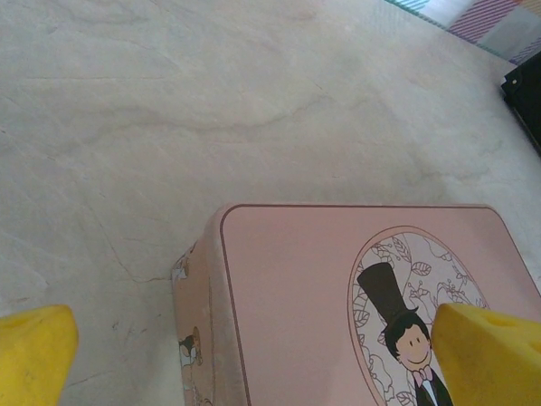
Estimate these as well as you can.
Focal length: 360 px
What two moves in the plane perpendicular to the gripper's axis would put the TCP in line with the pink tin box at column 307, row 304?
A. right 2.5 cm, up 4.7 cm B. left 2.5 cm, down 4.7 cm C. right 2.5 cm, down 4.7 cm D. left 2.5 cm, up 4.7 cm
C

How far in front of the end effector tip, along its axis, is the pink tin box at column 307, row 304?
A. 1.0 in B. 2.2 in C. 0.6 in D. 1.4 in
B

